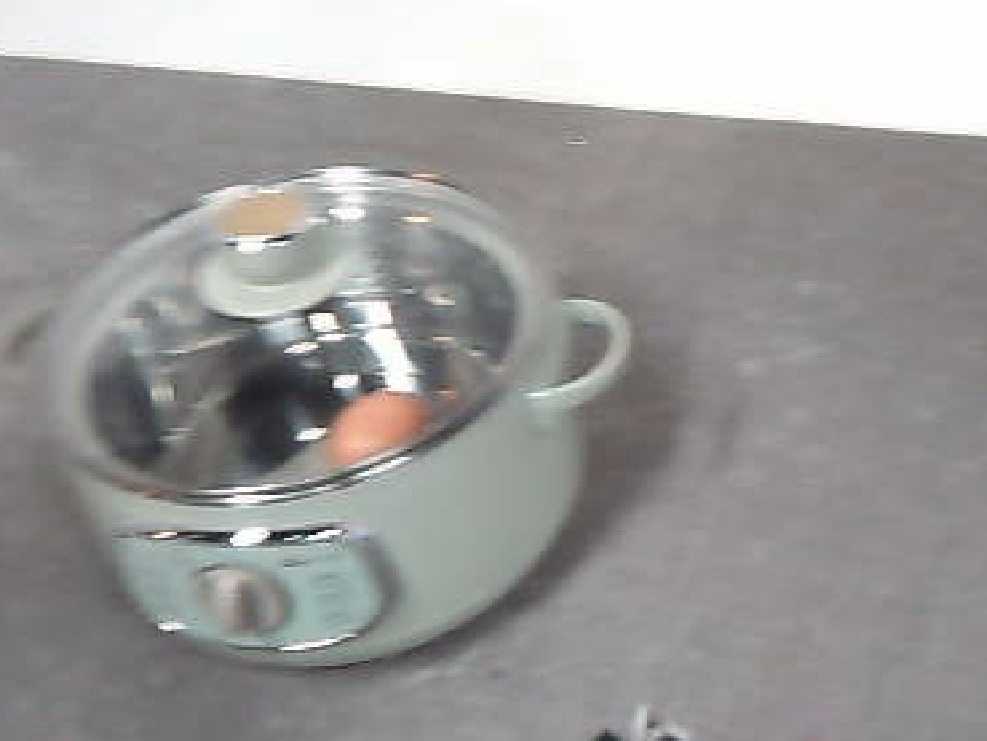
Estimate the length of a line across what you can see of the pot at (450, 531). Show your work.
Actual size ≈ 23.0 cm
Edges: (99, 538), (555, 289)
Size in pixels = √((555 - 99)² + (538 - 289)²) = 520 px
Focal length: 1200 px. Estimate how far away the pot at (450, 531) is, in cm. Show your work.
Distance from the camera = focal length · actual size / size in pixels = 1200 · 23.0 / 520 = 53.1 cm
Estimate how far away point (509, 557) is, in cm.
57.0
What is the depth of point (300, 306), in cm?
54.5
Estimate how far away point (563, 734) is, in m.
0.56
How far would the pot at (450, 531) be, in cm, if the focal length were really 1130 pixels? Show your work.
Distance from the camera = focal length · actual size / size in pixels = 1130 · 23.0 / 520 = 50.0 cm
